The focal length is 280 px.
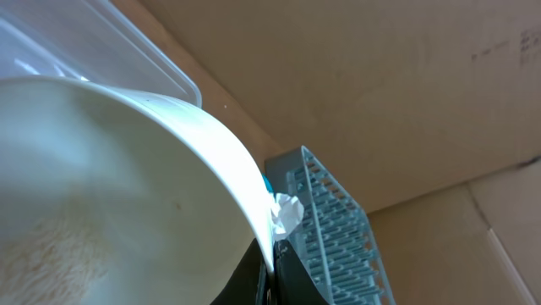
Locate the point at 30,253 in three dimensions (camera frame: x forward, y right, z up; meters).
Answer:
(0.105, -0.093, -0.039)

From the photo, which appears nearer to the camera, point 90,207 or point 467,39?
point 90,207

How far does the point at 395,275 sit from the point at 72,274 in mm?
1234

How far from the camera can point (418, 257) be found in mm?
1094

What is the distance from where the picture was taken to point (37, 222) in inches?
4.17

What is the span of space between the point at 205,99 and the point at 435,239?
1.052 metres

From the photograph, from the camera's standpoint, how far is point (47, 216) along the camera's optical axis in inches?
4.29

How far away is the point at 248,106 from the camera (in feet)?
2.355

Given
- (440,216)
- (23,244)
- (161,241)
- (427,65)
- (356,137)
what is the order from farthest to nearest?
(440,216) > (356,137) > (427,65) > (161,241) > (23,244)

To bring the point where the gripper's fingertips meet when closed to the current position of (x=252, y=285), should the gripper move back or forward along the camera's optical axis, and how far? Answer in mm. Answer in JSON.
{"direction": "back", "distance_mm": 33}

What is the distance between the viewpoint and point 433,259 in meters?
1.064

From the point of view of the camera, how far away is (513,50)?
64.8cm

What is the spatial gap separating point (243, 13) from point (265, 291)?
1.863ft

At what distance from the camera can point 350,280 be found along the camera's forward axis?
695 millimetres

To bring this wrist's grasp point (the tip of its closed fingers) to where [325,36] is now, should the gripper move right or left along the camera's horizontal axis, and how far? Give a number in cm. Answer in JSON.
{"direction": "right", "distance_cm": 11.8}

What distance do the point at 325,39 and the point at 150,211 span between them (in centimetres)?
56.5

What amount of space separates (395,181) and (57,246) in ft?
3.646

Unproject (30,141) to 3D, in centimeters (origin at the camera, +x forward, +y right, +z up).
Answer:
(9.5, -8.4, 0.4)

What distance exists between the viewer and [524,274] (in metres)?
0.910

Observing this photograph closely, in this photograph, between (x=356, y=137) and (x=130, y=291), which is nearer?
(x=130, y=291)

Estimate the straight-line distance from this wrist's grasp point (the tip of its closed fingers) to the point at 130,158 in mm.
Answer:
70

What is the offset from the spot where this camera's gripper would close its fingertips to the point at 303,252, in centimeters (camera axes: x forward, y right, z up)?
(42.9, 6.1, -15.4)

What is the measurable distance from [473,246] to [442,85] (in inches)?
26.80

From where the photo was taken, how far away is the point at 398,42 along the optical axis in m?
0.611

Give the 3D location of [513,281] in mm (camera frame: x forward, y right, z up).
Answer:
(916, 815, -431)

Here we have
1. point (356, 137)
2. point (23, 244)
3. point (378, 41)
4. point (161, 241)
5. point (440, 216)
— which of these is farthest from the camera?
point (440, 216)

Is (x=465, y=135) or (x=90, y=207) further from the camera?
(x=465, y=135)
